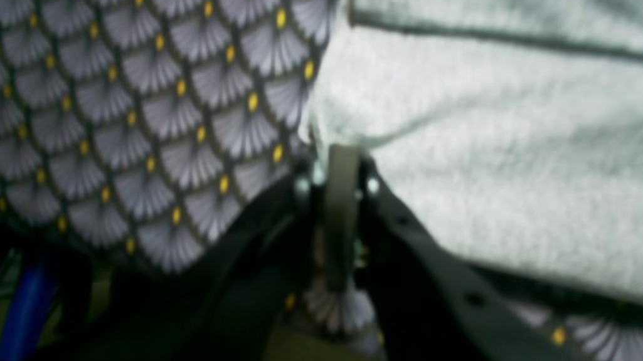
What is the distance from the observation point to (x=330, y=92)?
0.140 m

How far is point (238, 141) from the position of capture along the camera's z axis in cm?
15.3

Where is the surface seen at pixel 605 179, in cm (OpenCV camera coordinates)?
(10.3, 0.0, 12.1)

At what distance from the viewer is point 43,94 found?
18.0 cm

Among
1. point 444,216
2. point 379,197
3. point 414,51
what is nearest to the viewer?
point 379,197

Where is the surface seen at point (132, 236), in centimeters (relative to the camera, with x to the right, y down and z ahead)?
(-8.8, 2.6, 15.9)

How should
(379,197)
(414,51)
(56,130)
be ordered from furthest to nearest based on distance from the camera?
(56,130) → (414,51) → (379,197)

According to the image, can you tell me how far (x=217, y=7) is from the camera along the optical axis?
0.534ft

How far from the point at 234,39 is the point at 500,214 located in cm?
13.5

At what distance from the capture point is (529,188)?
12.2cm

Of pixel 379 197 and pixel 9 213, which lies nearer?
pixel 379 197

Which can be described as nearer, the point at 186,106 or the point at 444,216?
the point at 444,216

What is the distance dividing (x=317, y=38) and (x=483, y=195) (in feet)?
0.312

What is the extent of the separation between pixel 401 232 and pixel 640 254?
93mm

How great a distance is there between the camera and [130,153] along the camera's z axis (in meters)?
0.165

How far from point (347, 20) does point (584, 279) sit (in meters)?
0.135

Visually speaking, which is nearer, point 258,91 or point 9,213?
point 258,91

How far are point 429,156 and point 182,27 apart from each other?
13.1 cm

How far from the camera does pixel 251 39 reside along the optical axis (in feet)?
0.515

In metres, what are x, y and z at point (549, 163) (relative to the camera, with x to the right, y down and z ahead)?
(0.084, -0.006, 0.123)

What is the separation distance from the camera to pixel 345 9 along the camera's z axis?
0.492 feet

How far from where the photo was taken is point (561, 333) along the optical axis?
0.119 meters

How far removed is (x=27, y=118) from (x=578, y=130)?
25.6 cm
